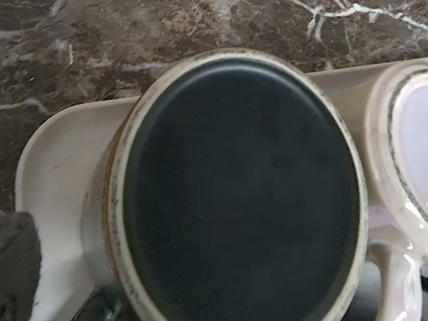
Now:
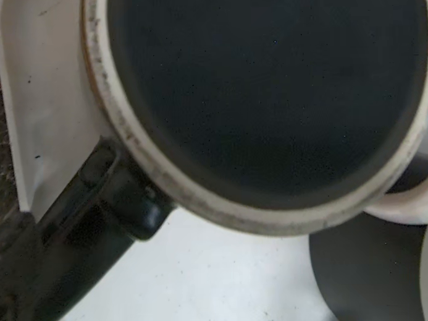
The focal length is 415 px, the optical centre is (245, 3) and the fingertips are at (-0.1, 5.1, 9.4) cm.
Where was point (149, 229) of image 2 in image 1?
out of view
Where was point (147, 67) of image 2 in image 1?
[149, 237]
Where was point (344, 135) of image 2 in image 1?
[292, 290]
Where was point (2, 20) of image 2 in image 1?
[23, 175]
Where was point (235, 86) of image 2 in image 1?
[210, 250]
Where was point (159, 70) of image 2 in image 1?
[157, 239]
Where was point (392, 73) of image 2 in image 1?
[330, 238]
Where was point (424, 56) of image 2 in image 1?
[355, 224]
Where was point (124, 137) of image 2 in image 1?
[128, 292]
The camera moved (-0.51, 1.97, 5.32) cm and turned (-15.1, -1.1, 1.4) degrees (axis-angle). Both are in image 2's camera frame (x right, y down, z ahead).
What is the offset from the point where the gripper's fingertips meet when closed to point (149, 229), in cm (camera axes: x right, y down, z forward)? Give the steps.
In image 1: out of view, so can't triangulate
Depth: about 9.9 cm
Right of the camera: about -2.3 cm
Down from the camera: about 5.0 cm
From the fingertips = (right, down, depth) - fingertips = (-2.3, 5.0, 9.9) - (-0.1, 5.1, 9.4) = (-2.2, -0.1, 0.5) cm
If I closed now, would that point be between the fingertips? maybe
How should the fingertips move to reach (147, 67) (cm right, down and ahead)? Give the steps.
In image 1: (149, 237)
Lens distortion: small, but non-square pixels can throw off triangulation
Depth: about 9.2 cm
Right of the camera = (x - centre x) * depth / focal length = (147 - 245) * 9.2 / 415 = -2.2 cm
Down from the camera = (y - centre y) * depth / focal length = (67 - 3) * 9.2 / 415 = 1.4 cm
From the fingertips = (right, down, depth) - fingertips = (-2.2, 1.4, 9.2) - (-0.1, 5.1, 9.4) = (-2.1, -3.7, -0.2) cm
If I closed now, would that point be between the fingertips? no
